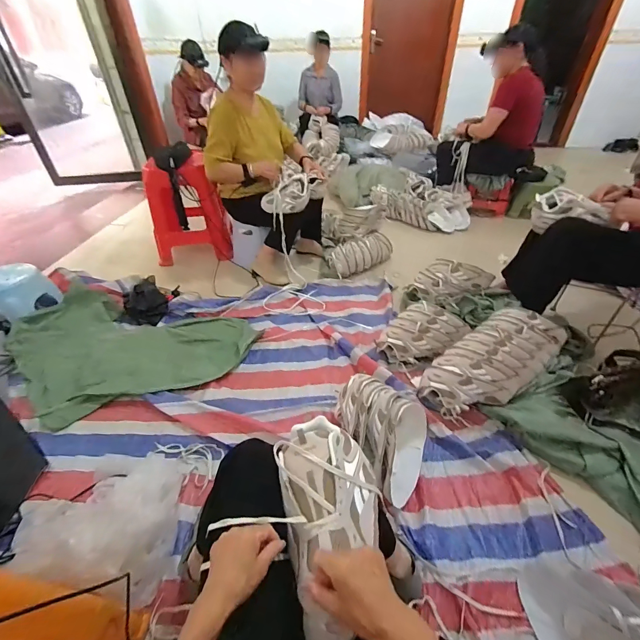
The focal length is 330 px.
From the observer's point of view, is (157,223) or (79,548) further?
(157,223)

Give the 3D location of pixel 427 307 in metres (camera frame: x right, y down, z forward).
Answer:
(0.385, -0.046, 1.188)

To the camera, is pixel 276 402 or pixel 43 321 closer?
pixel 276 402

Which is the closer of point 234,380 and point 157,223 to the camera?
point 234,380

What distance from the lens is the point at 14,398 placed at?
1.07 metres

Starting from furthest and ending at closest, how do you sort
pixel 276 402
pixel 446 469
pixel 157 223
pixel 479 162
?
1. pixel 479 162
2. pixel 157 223
3. pixel 276 402
4. pixel 446 469

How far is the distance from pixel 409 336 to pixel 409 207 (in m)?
1.22

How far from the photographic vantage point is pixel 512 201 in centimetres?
208.3

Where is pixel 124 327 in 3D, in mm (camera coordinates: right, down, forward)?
(-777, 29, 1319)

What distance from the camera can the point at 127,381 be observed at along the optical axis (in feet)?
3.56

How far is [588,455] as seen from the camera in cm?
86.3

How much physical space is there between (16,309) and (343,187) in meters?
1.92

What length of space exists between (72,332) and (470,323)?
4.827ft

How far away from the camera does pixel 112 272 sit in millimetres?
1832

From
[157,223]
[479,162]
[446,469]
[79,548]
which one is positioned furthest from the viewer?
[479,162]

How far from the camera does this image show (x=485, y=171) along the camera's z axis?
6.625 ft

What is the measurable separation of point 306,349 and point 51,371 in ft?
2.88

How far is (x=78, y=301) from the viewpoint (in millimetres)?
1323

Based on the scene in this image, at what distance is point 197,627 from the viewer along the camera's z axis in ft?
1.15

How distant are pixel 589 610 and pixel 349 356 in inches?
32.38

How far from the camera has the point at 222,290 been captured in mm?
1563

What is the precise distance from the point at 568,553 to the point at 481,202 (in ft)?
6.40

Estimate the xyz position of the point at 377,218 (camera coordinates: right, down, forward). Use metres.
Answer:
(0.298, -0.523, 1.711)
